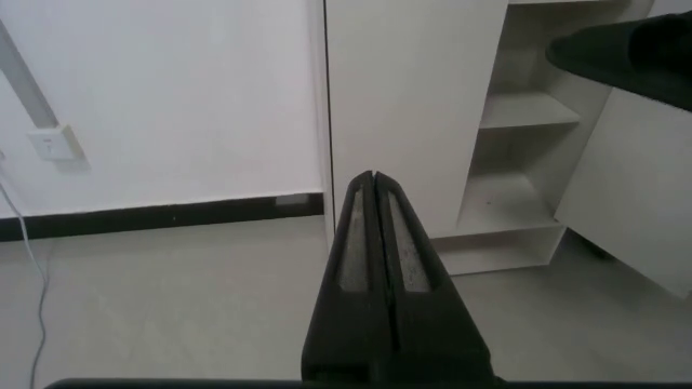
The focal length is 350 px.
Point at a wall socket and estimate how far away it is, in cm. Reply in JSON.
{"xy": [54, 141], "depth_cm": 71.8}
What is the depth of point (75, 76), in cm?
68.1
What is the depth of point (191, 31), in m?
0.67
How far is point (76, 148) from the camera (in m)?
0.75
